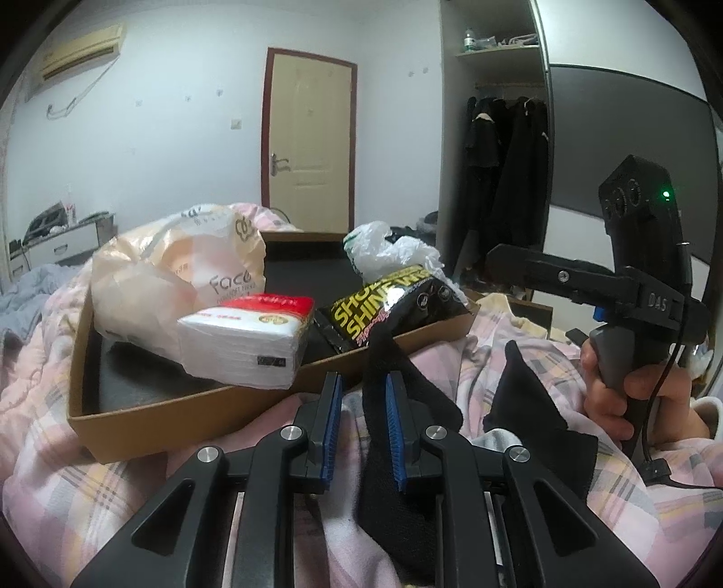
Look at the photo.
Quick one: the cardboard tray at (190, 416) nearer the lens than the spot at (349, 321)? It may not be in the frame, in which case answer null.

yes

